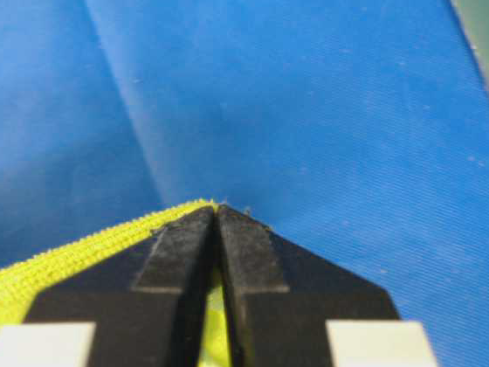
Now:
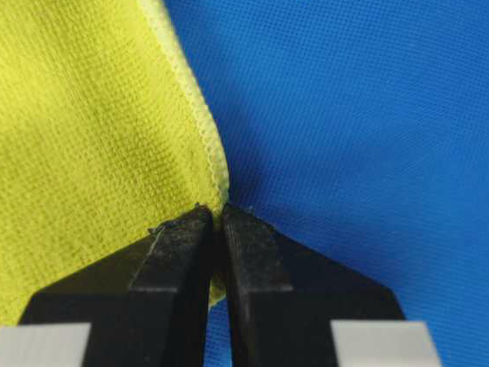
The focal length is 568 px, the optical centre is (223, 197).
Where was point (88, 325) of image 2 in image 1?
on the gripper
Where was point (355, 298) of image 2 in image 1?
on the gripper
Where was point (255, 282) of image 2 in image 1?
on the gripper
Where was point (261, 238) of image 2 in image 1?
on the gripper
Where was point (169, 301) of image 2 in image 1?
on the gripper
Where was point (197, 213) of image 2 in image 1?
on the gripper
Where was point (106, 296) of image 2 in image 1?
on the gripper
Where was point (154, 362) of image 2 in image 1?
on the gripper
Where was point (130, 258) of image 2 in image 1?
on the gripper
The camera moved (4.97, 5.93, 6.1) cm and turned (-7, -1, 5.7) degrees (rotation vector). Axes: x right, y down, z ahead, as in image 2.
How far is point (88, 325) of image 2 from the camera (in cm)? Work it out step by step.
In image 1: it moves with the camera, so can't triangulate
Depth by eye ≈ 7.8 cm
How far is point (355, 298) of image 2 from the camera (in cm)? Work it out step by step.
In image 1: it moves with the camera, so can't triangulate
Depth by eye ≈ 8.5 cm
